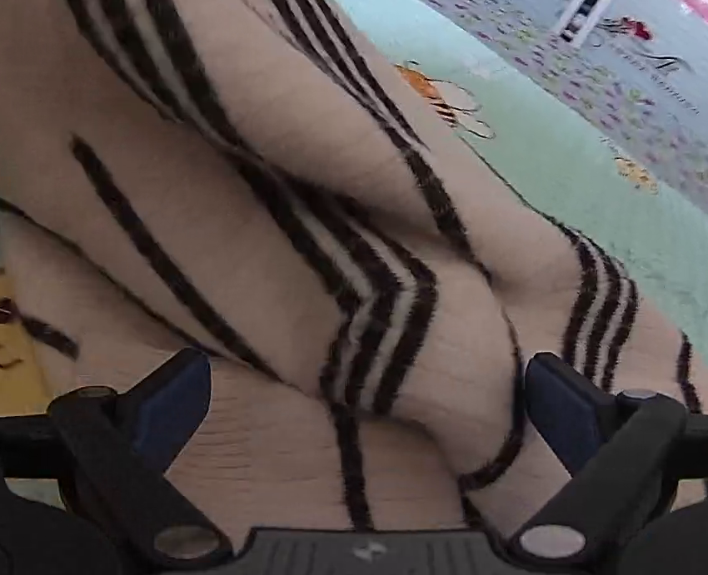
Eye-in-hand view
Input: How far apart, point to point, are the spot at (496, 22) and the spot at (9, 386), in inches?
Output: 46.2 inches
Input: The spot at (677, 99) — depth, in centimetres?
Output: 209.0 centimetres
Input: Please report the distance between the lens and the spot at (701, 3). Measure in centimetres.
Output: 189.5 centimetres
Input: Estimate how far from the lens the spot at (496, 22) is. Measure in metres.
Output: 1.129 metres
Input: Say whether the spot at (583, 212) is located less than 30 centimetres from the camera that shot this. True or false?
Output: false
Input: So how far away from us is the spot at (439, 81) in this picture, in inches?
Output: 24.4 inches
